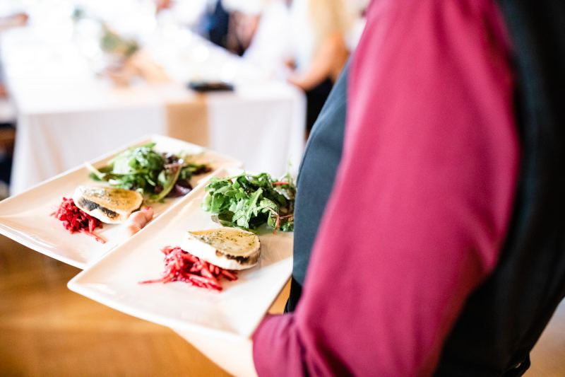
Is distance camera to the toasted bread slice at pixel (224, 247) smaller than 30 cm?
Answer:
no
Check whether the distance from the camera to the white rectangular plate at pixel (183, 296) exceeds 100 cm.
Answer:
no
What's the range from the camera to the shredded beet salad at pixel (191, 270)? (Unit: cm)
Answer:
about 63.2 cm
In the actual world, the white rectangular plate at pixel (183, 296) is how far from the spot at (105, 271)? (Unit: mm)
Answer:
about 89 mm
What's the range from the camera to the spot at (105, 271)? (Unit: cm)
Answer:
about 62.4 cm
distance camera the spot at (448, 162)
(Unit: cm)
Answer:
about 41.4 cm
